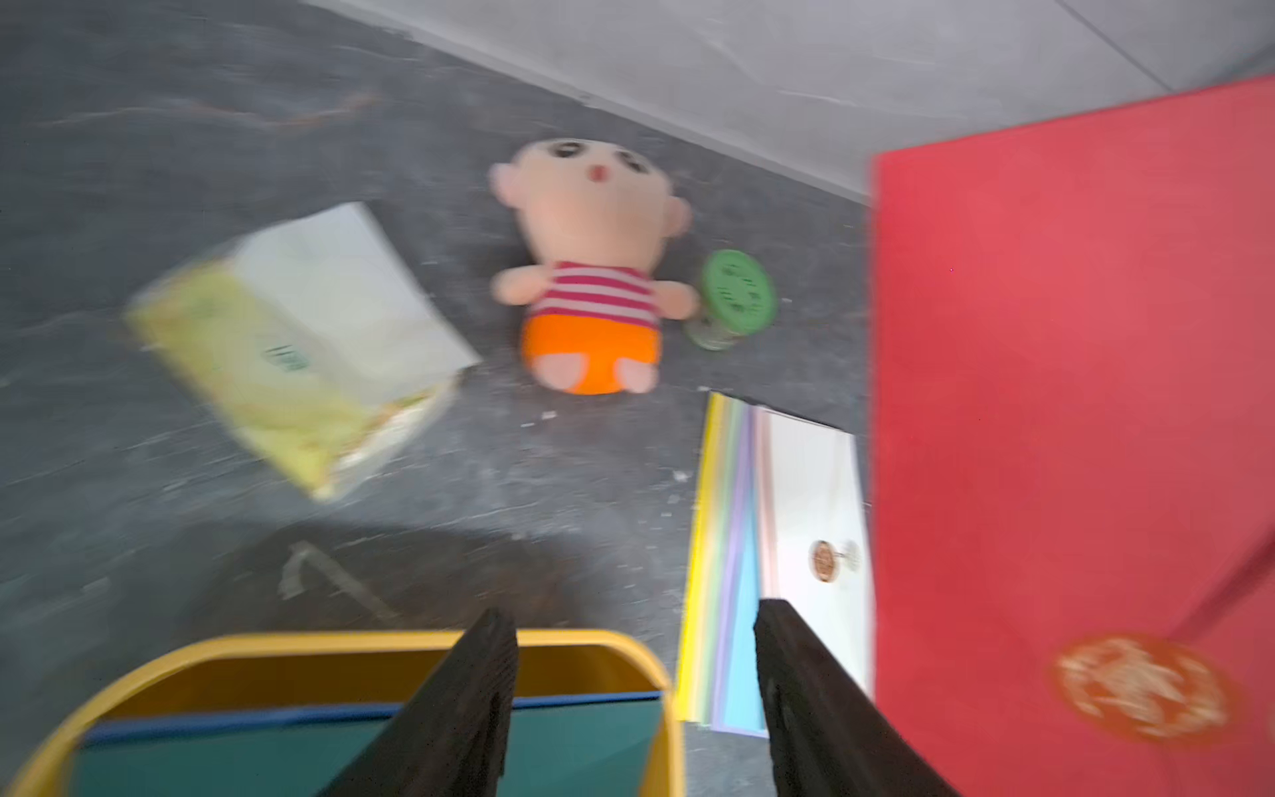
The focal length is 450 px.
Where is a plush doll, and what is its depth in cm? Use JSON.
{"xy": [595, 203], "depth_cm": 29.2}
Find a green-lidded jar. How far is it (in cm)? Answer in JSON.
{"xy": [737, 294], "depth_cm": 36.5}
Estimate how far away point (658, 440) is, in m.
0.350
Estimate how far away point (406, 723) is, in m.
0.064
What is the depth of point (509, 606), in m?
0.273
